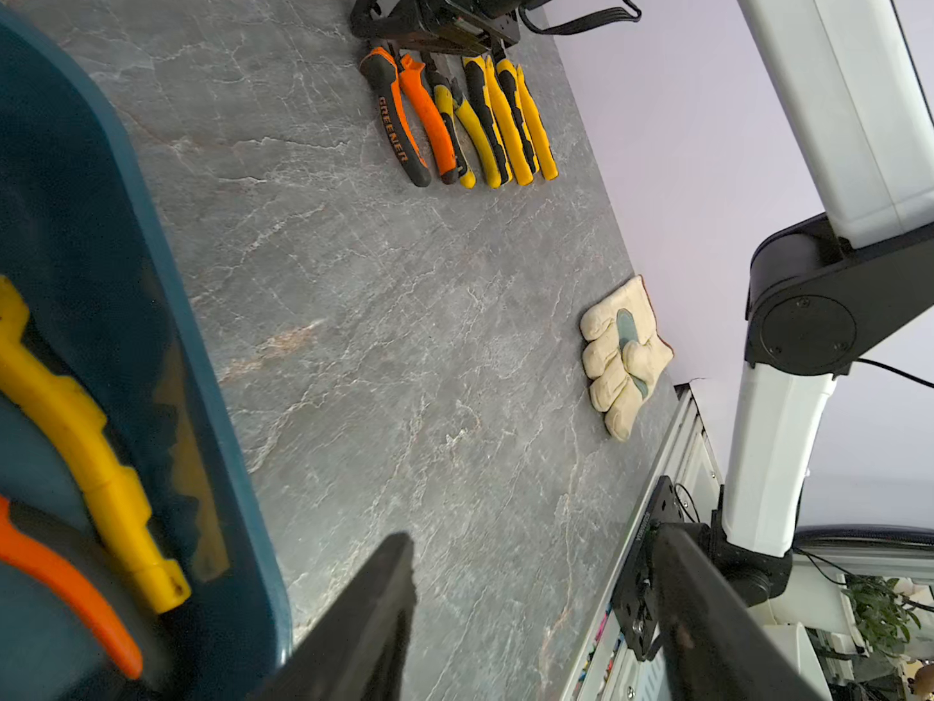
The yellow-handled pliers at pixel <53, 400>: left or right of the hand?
left
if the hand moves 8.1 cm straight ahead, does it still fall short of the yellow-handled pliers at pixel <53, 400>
no
